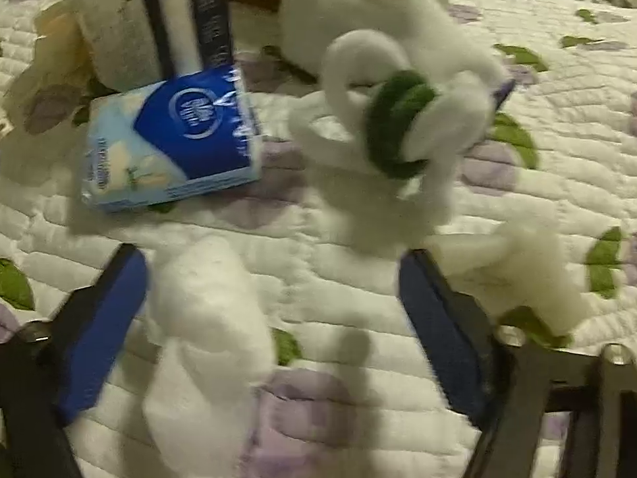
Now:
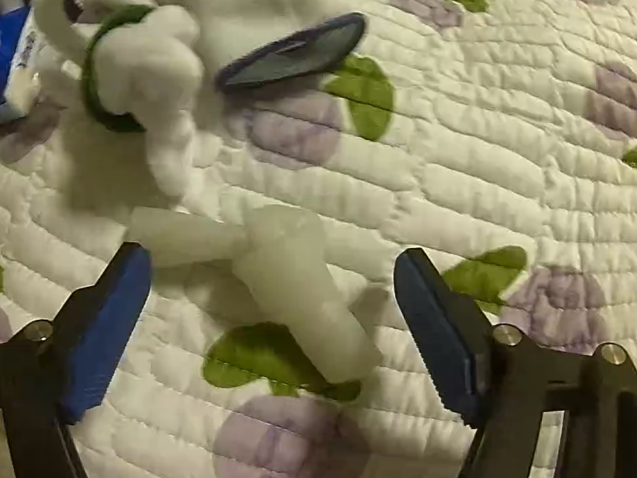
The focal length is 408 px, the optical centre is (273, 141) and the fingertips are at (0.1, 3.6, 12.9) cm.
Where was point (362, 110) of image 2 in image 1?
[519, 149]
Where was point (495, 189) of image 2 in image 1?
[598, 190]
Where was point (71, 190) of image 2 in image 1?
[350, 240]
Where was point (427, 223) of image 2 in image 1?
[576, 218]
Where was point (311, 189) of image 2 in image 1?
[513, 208]
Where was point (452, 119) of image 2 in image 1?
[567, 148]
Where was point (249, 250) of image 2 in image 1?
[514, 252]
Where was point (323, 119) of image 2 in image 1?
[501, 158]
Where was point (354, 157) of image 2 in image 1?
[529, 182]
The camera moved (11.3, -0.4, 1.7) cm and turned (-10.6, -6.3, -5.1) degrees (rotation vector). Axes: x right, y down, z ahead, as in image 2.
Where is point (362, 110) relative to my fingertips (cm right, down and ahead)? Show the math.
In image 1: (519, 149)
Lens distortion: too large to triangulate
Estimated depth: about 15.0 cm
Right of the camera = (x - centre x) * depth / focal length = (362 - 273) * 15.0 / 408 = 3.3 cm
Down from the camera = (y - centre y) * depth / focal length = (110 - 141) * 15.0 / 408 = -1.1 cm
Offset = (right, down, depth) - fingertips = (3.3, -1.1, 15.0) - (0.1, 3.6, 12.9) = (3.2, -4.7, 2.1) cm
Would closing now pinch that exact spot? no
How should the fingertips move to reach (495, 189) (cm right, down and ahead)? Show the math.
In image 1: (598, 190)
Lens distortion: too large to triangulate
Estimated depth: about 13.4 cm
Right of the camera: about 8.2 cm
Down from the camera: about 1.8 cm
Offset = (right, down, depth) - fingertips = (8.2, 1.8, 13.4) - (0.1, 3.6, 12.9) = (8.1, -1.8, 0.5) cm
Would closing now pinch that exact spot? no
